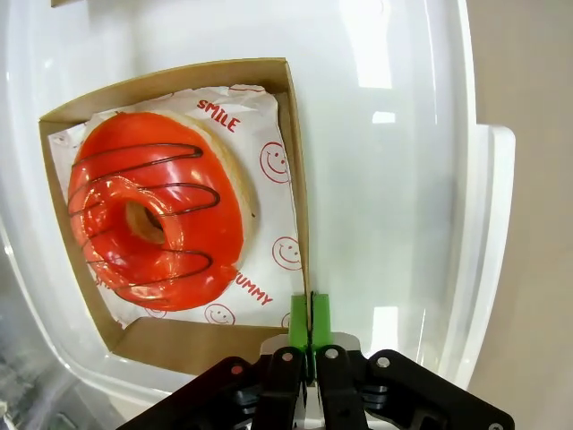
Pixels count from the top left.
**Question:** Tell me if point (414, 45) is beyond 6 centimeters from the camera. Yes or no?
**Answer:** yes

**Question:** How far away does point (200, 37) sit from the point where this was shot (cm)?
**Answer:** It's roughly 13 centimeters from the lens.

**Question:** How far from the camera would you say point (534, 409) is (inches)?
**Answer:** Depth: 7 inches.

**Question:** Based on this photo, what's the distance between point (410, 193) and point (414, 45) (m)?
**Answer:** About 0.06 meters.

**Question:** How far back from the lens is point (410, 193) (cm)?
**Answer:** 13 centimeters or so.

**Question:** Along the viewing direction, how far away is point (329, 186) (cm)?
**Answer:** I'd say 14 centimeters.

